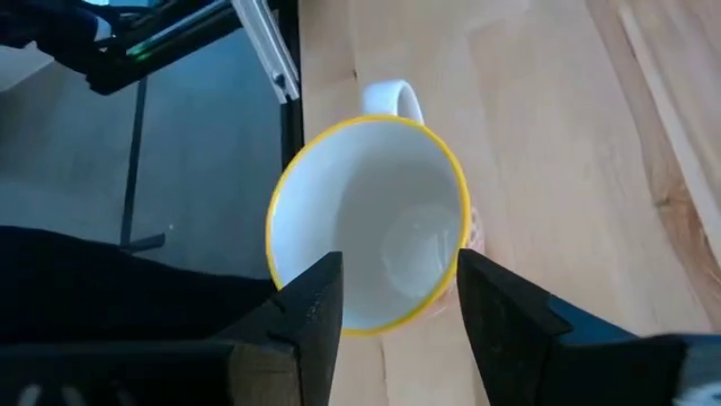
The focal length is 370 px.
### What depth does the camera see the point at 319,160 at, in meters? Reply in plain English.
The range from the camera to the point at 319,160 is 0.155 metres.

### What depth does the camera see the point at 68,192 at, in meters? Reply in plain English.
The range from the camera to the point at 68,192 is 2.068 metres.

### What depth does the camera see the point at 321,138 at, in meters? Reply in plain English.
The range from the camera to the point at 321,138 is 0.154 metres.

